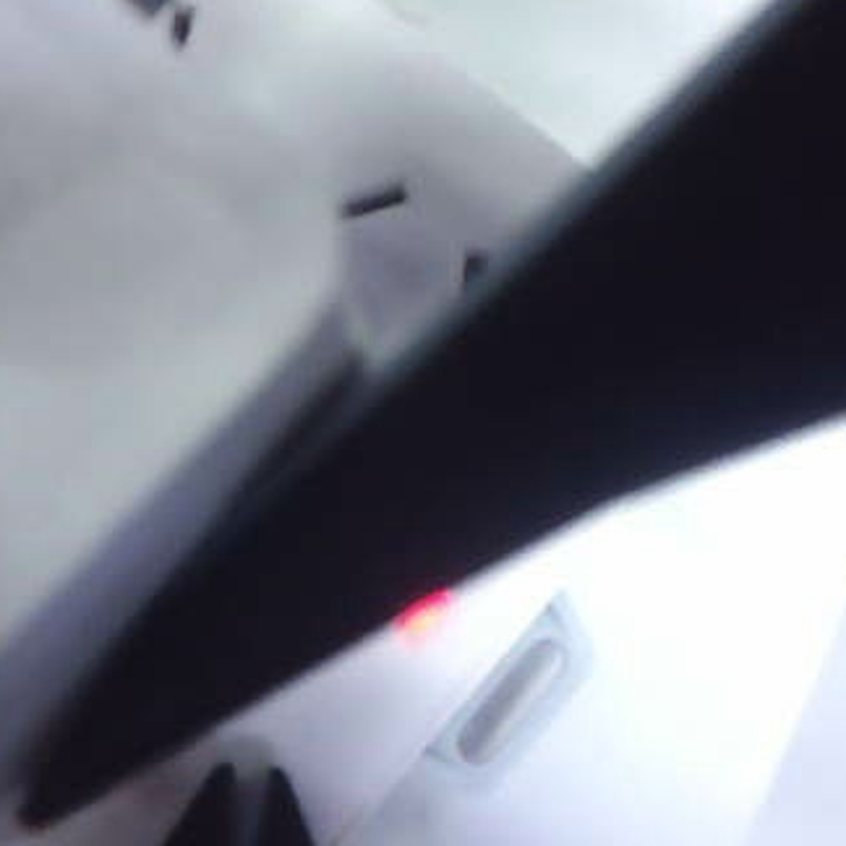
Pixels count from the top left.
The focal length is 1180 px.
range to the socket at pixel (510, 701) - 12.0cm.
the socket at pixel (510, 701) sideways distance from gripper - Right 2.4cm.
